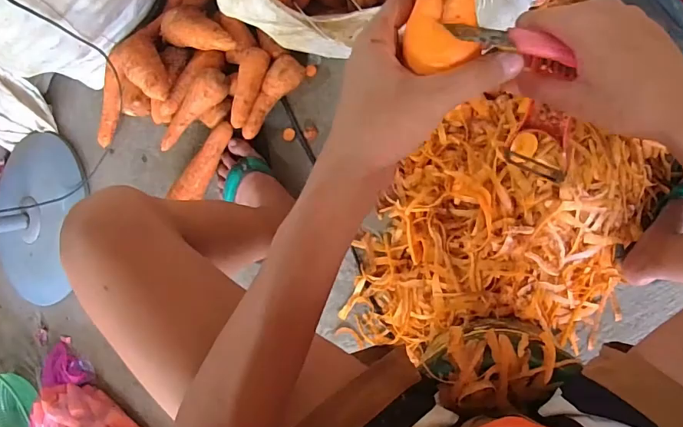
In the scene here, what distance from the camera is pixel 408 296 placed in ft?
2.476

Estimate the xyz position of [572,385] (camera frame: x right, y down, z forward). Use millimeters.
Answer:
(227, 167, 407)

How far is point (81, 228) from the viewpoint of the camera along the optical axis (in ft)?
1.110

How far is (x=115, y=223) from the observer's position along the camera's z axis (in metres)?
0.335

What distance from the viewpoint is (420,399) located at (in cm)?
43.0

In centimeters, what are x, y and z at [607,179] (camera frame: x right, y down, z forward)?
(38.0, -6.1, 61.4)

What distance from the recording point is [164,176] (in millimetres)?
925

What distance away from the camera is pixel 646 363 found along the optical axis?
0.335 metres

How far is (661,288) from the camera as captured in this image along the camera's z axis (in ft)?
2.217

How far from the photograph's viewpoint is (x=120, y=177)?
3.124ft

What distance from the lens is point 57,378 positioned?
3.174 feet
